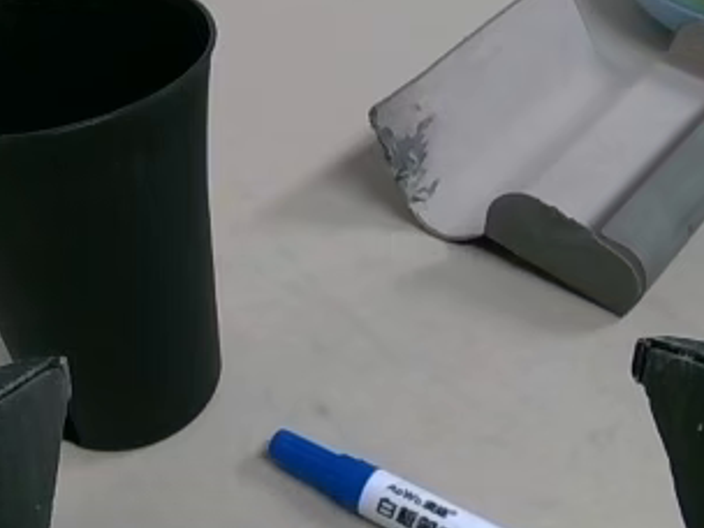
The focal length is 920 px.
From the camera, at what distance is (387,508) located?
232mm

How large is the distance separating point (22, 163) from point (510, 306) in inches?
6.81

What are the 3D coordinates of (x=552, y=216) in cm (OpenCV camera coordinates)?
(6.2, -1.5, 29.1)

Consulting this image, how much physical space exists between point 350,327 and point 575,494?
8.6cm

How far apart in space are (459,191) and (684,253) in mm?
80

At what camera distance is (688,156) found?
1.064 feet

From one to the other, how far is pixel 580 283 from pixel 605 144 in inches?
3.14

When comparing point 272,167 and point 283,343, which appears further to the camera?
point 272,167

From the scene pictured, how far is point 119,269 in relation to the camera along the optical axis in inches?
8.29

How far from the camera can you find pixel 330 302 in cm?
30.3

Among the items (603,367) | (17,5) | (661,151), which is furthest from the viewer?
(661,151)

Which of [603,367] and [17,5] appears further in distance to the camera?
[603,367]

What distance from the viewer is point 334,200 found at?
343 mm

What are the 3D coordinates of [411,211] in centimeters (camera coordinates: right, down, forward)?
(2.1, -1.9, 33.9)

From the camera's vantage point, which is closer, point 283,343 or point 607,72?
point 283,343

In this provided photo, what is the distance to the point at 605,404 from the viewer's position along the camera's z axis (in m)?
0.273

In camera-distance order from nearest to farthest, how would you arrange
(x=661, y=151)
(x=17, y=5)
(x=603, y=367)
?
1. (x=17, y=5)
2. (x=603, y=367)
3. (x=661, y=151)

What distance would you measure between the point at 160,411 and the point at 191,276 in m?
0.044

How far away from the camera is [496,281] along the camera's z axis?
0.312 metres

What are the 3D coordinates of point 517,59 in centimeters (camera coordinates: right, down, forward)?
(6.5, -8.1, 36.9)

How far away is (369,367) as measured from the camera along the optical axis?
283mm

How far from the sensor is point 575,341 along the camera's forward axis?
0.292m

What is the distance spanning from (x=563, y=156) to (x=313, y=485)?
17.7 centimetres
